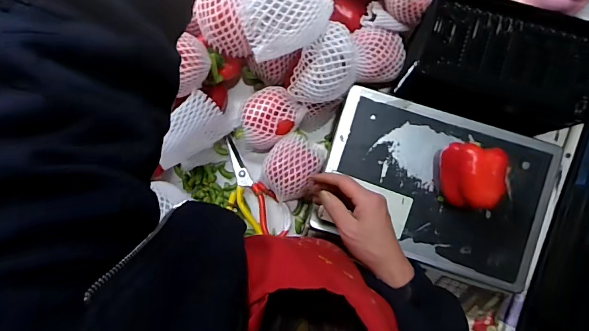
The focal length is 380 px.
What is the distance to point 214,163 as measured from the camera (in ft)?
2.210

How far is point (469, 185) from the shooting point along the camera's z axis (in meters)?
0.505

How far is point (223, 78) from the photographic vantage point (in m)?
0.626

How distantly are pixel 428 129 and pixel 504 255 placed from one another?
21.8 centimetres

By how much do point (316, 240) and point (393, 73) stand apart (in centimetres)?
30.4

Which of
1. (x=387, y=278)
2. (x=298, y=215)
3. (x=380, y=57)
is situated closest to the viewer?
(x=387, y=278)

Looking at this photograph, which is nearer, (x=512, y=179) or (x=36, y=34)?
(x=36, y=34)

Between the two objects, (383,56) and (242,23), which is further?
(383,56)

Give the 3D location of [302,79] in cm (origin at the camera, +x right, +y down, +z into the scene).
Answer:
(1.1, -12.8, 56.6)

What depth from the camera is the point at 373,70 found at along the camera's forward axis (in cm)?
60.5

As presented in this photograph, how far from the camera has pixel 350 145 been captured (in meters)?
0.576

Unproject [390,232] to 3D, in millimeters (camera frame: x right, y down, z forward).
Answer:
(114, 80, 453)

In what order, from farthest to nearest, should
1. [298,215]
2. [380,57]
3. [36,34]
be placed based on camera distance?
[298,215] > [380,57] > [36,34]

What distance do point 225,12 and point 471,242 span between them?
0.488m

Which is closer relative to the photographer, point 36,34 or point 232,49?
point 36,34

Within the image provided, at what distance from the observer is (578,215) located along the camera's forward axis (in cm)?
60.1

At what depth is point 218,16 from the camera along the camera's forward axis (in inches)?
20.92

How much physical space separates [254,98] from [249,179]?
14.2cm

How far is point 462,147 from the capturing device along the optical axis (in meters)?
0.511

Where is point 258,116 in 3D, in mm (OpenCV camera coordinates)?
(-58, -79, 613)

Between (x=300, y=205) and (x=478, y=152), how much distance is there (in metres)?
0.300

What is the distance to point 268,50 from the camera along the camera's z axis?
1.686ft

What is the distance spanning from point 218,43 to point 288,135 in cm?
17.7
